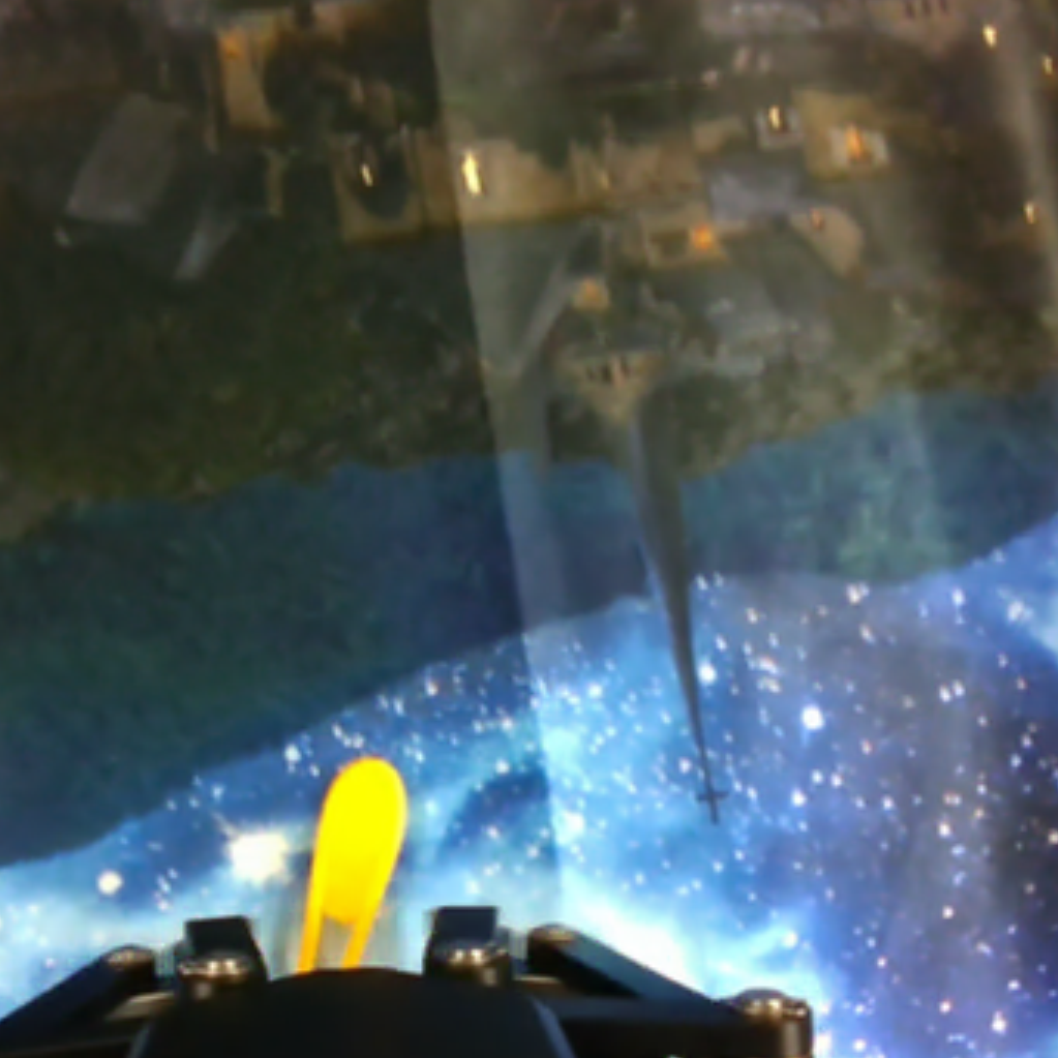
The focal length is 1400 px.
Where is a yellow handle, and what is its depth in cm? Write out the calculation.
Location: (364, 814)
Edges: (314, 858), (389, 876)
Size in the image = sqrt((389 - 314)**2 + (876 - 858)**2) = 77 px
Actual size ~ 1.6 cm
Distance from the camera = focal length * actual size / size in the image = 1400 * 1.6 / 77 = 29.1 cm
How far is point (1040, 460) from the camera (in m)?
0.30
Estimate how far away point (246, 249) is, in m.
0.29
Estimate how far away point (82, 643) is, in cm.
28.3
